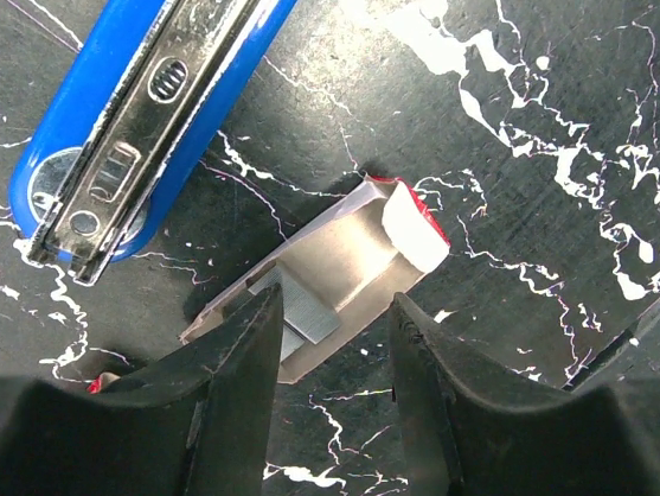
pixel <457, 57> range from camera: 138 millimetres
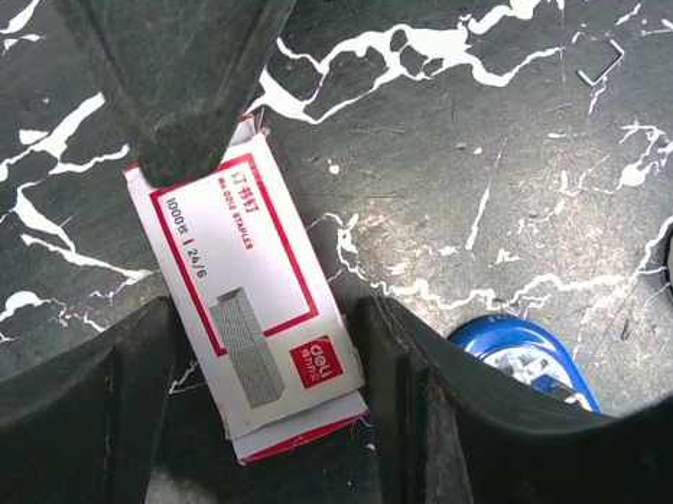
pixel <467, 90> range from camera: 157 millimetres
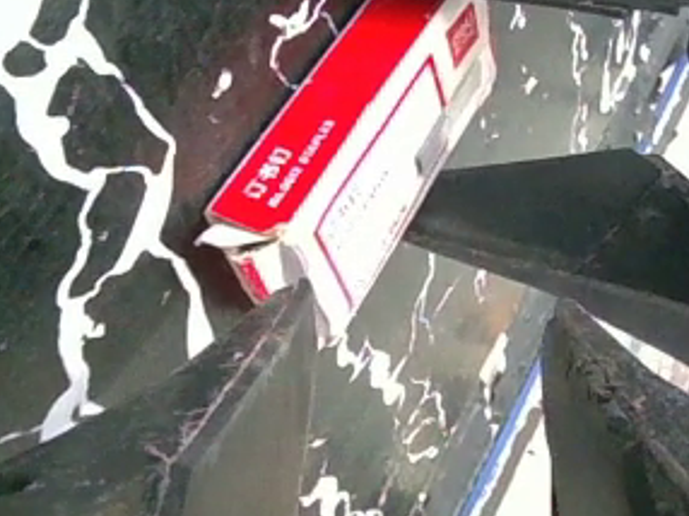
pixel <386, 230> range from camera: 175 millimetres
